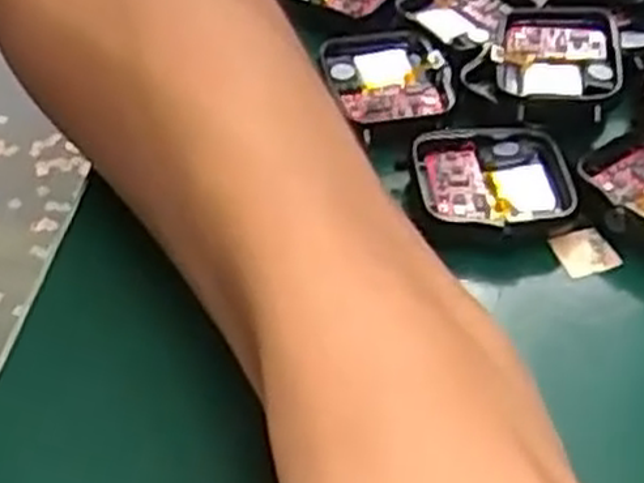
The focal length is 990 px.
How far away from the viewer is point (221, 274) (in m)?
0.205

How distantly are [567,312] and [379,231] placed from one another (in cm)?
9.0

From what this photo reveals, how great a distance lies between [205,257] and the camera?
211 millimetres

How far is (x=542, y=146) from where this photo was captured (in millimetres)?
280

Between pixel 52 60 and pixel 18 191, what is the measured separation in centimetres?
113.9

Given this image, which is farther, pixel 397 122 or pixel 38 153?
pixel 38 153

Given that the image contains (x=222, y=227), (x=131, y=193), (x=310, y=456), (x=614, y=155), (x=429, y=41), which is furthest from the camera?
(x=429, y=41)

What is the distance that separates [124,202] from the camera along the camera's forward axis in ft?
0.847

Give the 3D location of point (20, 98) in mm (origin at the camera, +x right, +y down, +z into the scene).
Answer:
(-479, -228, 1574)

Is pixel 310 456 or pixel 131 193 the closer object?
pixel 310 456

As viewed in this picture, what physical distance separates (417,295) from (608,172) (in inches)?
4.43

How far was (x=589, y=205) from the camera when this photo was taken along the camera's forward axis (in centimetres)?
26.6

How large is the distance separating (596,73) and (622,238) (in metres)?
0.056

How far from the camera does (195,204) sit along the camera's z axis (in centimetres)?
20.7

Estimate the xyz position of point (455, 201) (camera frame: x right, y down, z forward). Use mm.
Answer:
(36, -11, 266)

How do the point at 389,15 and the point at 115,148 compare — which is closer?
the point at 115,148

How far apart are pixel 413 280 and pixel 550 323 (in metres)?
0.091

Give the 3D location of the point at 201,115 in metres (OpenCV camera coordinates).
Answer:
(-0.026, -0.028, 0.216)

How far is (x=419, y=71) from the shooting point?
0.304 m

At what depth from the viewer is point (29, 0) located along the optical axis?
0.906ft

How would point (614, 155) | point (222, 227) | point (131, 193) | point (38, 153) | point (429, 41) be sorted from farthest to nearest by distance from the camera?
point (38, 153)
point (429, 41)
point (614, 155)
point (131, 193)
point (222, 227)

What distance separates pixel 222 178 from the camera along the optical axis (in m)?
0.205

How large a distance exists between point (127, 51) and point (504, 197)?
107 mm
